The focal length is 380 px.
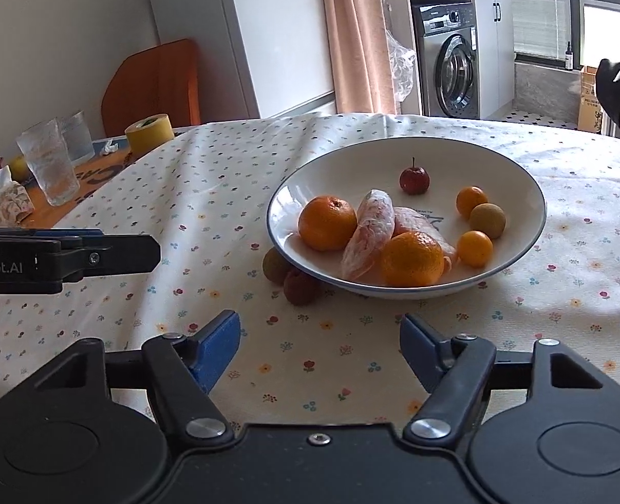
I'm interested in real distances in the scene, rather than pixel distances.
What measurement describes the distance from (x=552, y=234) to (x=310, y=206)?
19.6 centimetres

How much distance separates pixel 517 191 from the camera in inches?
10.49

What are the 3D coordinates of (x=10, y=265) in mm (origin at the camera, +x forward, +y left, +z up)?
(116, 117, -8)

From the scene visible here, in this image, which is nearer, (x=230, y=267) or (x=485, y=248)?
(x=485, y=248)

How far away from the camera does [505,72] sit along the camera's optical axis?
2.157 metres

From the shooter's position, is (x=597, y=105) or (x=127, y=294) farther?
(x=597, y=105)

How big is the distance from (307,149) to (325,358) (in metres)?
0.291

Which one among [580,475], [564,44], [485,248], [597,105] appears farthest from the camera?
[564,44]

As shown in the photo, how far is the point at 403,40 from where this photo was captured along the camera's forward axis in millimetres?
1446

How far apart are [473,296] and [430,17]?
1.674m

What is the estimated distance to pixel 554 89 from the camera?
83.77 inches

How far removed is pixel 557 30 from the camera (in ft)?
6.354

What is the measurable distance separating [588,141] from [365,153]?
1.001 feet

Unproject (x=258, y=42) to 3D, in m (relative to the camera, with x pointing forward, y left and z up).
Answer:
(0.986, 0.153, 0.604)

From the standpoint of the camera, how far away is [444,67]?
1619 millimetres

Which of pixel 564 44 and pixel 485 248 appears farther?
pixel 564 44

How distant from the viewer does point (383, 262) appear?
22.5 cm

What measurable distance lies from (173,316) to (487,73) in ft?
7.739

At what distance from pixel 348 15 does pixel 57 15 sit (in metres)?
1.046

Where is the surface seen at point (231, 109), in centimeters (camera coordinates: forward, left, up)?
(113.4, 24.9, 44.6)

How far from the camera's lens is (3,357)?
255mm

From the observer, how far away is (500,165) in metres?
0.293

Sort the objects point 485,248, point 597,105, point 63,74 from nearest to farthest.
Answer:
point 485,248, point 63,74, point 597,105
